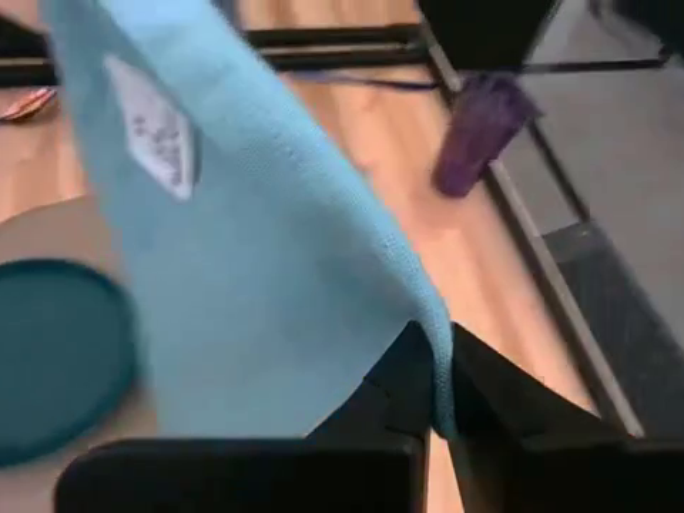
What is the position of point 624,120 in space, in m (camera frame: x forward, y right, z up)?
(2.136, 1.392, 0.671)

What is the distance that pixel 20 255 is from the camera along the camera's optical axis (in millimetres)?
521

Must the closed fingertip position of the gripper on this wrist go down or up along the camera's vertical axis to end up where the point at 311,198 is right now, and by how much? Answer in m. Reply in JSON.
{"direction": "up", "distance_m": 0.033}

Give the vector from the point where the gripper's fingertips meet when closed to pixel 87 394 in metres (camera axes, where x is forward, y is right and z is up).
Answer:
(0.346, -0.258, -0.110)

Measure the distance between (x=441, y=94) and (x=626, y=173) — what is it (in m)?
1.642

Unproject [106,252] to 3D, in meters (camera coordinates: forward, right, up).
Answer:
(0.535, -0.259, 0.004)

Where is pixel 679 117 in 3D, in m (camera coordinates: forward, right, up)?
(2.220, 1.747, 0.722)

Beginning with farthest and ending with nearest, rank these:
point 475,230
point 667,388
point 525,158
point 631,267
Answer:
point 525,158 > point 631,267 > point 667,388 > point 475,230

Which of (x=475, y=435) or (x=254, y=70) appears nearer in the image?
(x=475, y=435)

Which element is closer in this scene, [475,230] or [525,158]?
[475,230]

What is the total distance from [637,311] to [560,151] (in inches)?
50.79

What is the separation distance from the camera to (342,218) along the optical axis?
0.350 feet

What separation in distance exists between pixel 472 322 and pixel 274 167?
48.7cm

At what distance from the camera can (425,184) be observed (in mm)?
650

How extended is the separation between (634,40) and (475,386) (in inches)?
126.63

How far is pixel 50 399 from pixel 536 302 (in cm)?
54.4

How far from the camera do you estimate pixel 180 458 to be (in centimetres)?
3.5

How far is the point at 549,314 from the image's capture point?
1.889 feet

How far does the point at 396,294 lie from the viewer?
0.345 ft

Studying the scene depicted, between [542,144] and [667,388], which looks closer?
[667,388]

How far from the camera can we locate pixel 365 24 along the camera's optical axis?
0.789m

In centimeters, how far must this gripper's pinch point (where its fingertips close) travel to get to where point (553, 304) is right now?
53.4

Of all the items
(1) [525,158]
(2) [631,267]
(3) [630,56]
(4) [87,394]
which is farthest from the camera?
(3) [630,56]

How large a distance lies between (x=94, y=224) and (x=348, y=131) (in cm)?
34.8

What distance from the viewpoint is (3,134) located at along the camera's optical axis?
1.942 ft

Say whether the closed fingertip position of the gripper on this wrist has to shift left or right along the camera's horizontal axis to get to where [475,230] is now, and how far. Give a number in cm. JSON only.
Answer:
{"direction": "right", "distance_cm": 16.4}

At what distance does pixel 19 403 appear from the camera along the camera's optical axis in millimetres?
442
